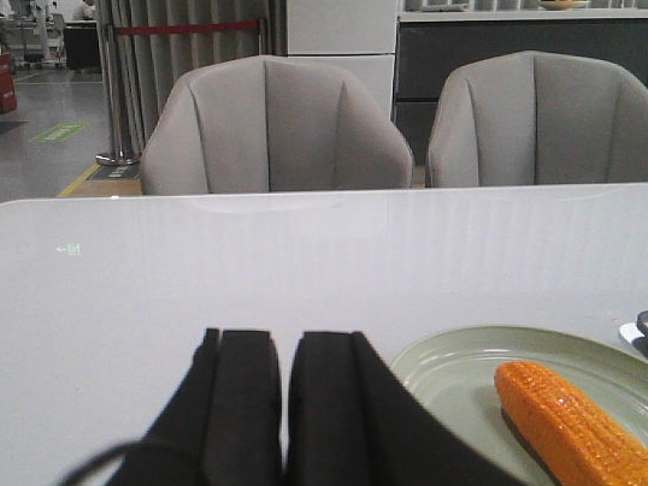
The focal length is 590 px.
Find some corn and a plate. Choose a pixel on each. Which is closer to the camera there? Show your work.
Corn: at (607, 472), depth ≈ 29.9 cm
Plate: at (447, 368), depth ≈ 43.0 cm
Comparison: 29.9 < 43.0
Answer: corn
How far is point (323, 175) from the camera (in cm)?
113.2
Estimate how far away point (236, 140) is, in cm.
112.6
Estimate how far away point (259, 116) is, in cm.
114.5
